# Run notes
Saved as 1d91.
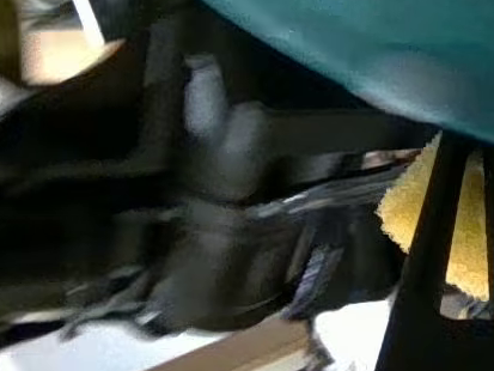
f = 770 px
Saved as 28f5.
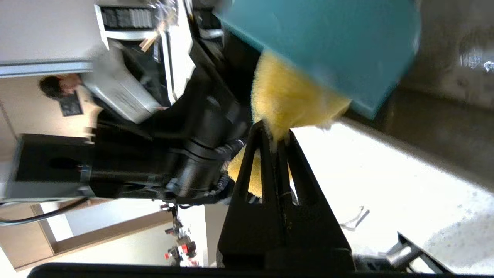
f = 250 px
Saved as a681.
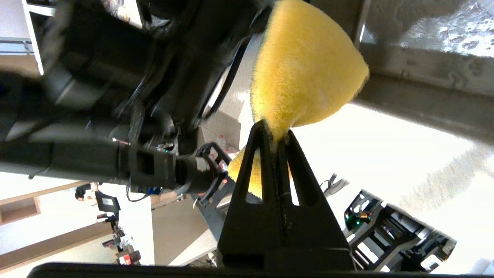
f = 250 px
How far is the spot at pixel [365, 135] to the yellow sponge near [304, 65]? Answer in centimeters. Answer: about 22cm
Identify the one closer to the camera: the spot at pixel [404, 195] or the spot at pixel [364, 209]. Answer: the spot at pixel [404, 195]
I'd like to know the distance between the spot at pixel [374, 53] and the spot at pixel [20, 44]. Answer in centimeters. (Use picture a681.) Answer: about 162cm
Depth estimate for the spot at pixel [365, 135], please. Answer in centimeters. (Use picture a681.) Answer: about 29cm
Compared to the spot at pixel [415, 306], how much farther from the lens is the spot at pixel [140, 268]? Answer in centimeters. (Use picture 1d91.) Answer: about 14cm
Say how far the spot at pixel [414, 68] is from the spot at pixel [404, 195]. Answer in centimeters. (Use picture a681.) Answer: about 26cm
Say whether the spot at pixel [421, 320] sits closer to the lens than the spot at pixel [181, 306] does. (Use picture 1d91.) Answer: yes
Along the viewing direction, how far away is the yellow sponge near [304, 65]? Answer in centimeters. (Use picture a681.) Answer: about 11cm
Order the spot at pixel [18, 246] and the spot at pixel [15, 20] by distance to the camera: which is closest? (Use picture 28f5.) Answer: the spot at pixel [15, 20]
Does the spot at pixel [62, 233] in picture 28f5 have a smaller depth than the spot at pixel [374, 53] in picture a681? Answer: no
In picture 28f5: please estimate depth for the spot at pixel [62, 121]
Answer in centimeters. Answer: about 310cm
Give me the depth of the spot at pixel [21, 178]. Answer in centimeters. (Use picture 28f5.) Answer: about 22cm
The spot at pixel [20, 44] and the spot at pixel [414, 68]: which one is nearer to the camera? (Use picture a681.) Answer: the spot at pixel [414, 68]
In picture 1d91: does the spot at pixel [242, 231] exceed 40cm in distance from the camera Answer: no
